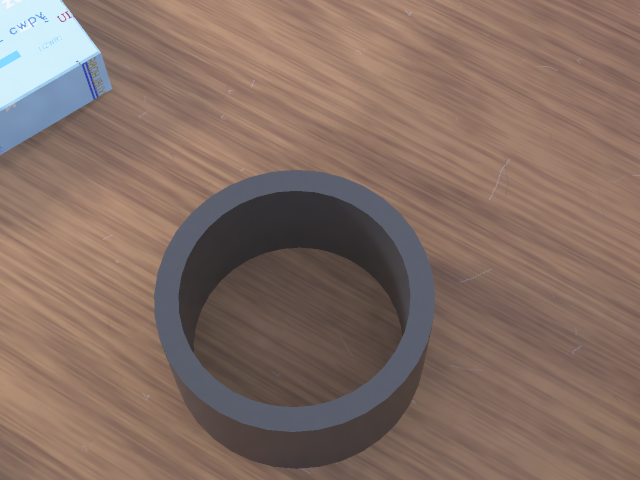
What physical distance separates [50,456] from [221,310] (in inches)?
3.13

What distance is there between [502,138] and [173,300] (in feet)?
0.506

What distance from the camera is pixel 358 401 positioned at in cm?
38.9

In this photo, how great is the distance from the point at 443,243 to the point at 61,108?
0.515ft

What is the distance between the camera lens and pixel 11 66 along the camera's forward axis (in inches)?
18.27

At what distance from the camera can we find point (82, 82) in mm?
475

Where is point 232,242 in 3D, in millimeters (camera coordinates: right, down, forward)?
(-31, 1, 439)

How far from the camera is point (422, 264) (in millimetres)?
408

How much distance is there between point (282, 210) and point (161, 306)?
2.30 inches

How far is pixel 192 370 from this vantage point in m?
0.393

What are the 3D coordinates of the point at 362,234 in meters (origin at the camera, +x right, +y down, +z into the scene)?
(0.015, -0.002, 0.433)

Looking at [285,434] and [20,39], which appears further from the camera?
[20,39]

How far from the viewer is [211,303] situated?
1.490 ft

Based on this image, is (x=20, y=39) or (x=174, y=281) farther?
(x=20, y=39)

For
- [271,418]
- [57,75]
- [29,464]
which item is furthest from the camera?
[57,75]

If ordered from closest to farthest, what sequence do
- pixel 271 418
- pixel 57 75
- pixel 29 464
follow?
1. pixel 271 418
2. pixel 29 464
3. pixel 57 75

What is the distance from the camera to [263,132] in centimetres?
48.3

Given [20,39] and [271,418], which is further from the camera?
[20,39]

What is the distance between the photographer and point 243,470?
42.9cm

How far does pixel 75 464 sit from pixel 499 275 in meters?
0.168

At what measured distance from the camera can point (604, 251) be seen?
0.461 m

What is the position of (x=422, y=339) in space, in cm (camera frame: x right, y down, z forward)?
(3.3, 3.2, 39.7)

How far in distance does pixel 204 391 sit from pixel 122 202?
0.359ft
